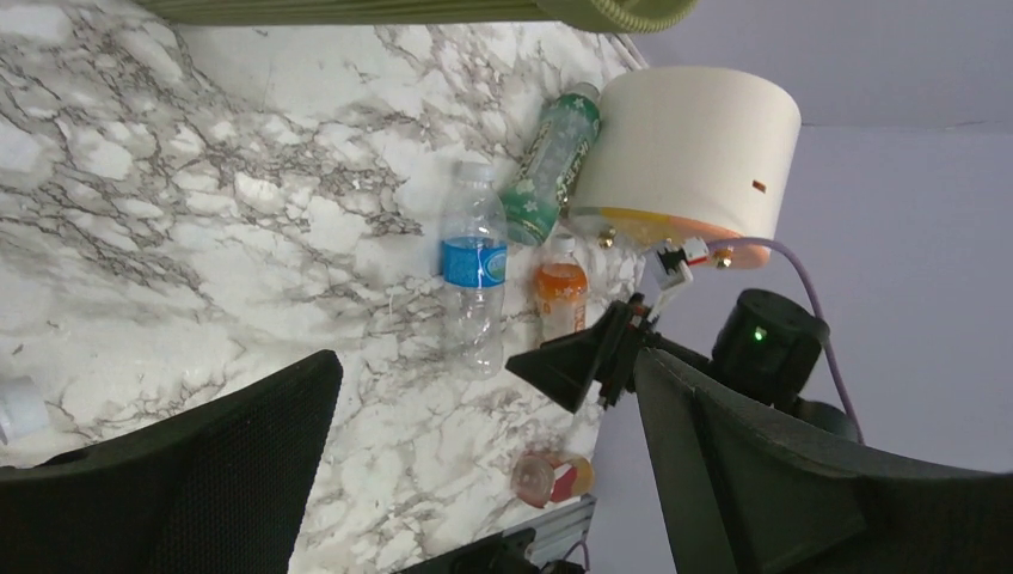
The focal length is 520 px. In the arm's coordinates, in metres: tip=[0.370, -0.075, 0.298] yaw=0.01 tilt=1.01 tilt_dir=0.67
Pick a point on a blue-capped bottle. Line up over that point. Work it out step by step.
Blue-capped bottle: at (473, 226)
Spot straight below the gripper: (130, 228)
Gap right in the picture ≈ 0.284 m
Gap up in the picture ≈ -0.041 m
Picture right, in the arm's axes = (cos(yaw), sin(yaw)) = (cos(0.01), sin(0.01)) = (1.000, 0.010)
Picture up, in the arm's axes = (-sin(yaw), cos(yaw)) = (-0.010, 1.000)
Move = gap right × picture right + gap up × picture up = 0.284 × (1.000, 0.010) + (-0.041) × (-0.010, 1.000) = (0.284, -0.038) m
Goal = tip + move = (0.370, -0.075) + (0.284, -0.038) = (0.654, -0.113) m
Distance to move = √(0.284² + (-0.038)²) = 0.287 m
Already lined up (within 0.02 m)? 0.287 ≥ 0.02, so no
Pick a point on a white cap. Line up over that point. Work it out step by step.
White cap: at (23, 407)
Spot straight below the gripper: (130, 228)
Gap right in the picture ≈ -0.075 m
Gap up in the picture ≈ -0.074 m
Picture right, in the arm's axes = (cos(yaw), sin(yaw)) = (cos(0.01), sin(0.01)) = (1.000, 0.010)
Picture up, in the arm's axes = (-sin(yaw), cos(yaw)) = (-0.010, 1.000)
Move = gap right × picture right + gap up × picture up = -0.075 × (1.000, 0.010) + (-0.074) × (-0.010, 1.000) = (-0.074, -0.075) m
Goal = tip + move = (0.370, -0.075) + (-0.074, -0.075) = (0.296, -0.150) m
Distance to move = √((-0.074)² + (-0.075)²) = 0.105 m
Already lined up (within 0.02 m)? 0.105 ≥ 0.02, so no
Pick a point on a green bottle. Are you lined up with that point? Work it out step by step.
Green bottle: at (533, 197)
Spot straight below the gripper: (130, 228)
Gap right in the picture ≈ 0.349 m
Gap up in the picture ≈ -0.017 m (measured in the arm's xy plane; from this camera angle, the point appears above the landing spot)
Picture right, in the arm's axes = (cos(yaw), sin(yaw)) = (cos(0.01), sin(0.01)) = (1.000, 0.010)
Picture up, in the arm's axes = (-sin(yaw), cos(yaw)) = (-0.010, 1.000)
Move = gap right × picture right + gap up × picture up = 0.349 × (1.000, 0.010) + (-0.017) × (-0.010, 1.000) = (0.349, -0.014) m
Goal = tip + move = (0.370, -0.075) + (0.349, -0.014) = (0.719, -0.089) m
Distance to move = √(0.349² + (-0.014)²) = 0.349 m
Lined up (within 0.02 m)? 0.349 ≥ 0.02, so no
